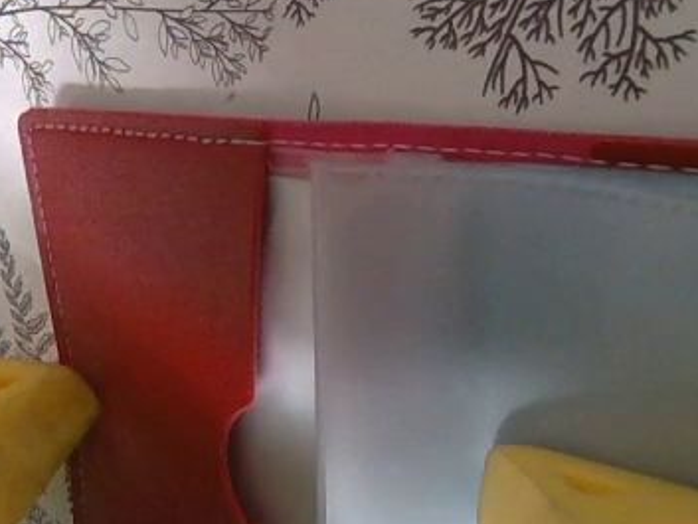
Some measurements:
The red leather at (149,202) doesn't move. Which way, right or left, does the wallet at (307,315) need to travel in the image to reach it? Answer: left
quick one: in the image, would the wallet at (307,315) go down or up to get to the red leather at (149,202)? Answer: up
Would advancing the gripper 1 cm along its pointing direction leave the fingertips short of the point level with the wallet at (307,315)? Yes or no? Answer: yes
